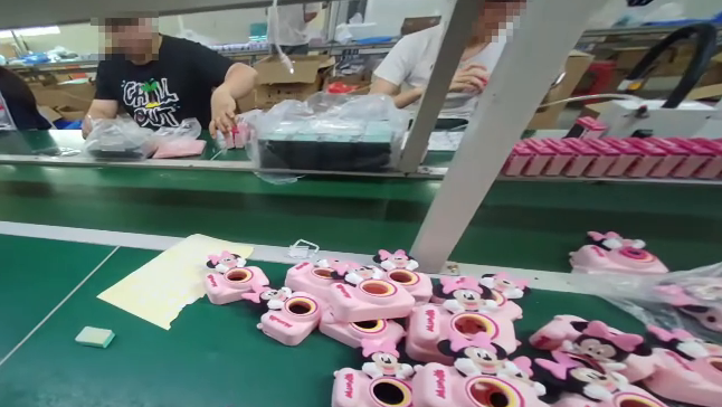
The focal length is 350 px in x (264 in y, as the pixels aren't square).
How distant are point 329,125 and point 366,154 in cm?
12.4

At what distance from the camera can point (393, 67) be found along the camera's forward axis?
60.27 inches

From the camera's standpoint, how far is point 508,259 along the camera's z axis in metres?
1.486

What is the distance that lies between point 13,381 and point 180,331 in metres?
0.217

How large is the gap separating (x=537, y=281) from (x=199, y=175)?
81.1 centimetres

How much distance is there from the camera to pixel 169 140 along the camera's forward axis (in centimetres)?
101.6

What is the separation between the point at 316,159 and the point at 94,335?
0.722m

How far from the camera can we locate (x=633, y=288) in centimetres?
59.8

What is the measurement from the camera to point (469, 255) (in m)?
1.447

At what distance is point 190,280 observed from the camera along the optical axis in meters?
0.474

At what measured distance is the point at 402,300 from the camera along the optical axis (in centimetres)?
42.4

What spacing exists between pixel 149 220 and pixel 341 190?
0.659 metres

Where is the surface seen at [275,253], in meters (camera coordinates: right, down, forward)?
(-0.130, 0.103, 0.565)

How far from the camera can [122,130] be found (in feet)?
3.086

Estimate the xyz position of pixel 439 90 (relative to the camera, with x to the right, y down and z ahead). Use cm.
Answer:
(13.0, -27.9, 86.3)

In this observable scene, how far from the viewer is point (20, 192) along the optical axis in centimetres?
130.6

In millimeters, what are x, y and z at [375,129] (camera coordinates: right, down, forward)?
(22, -236, 1010)
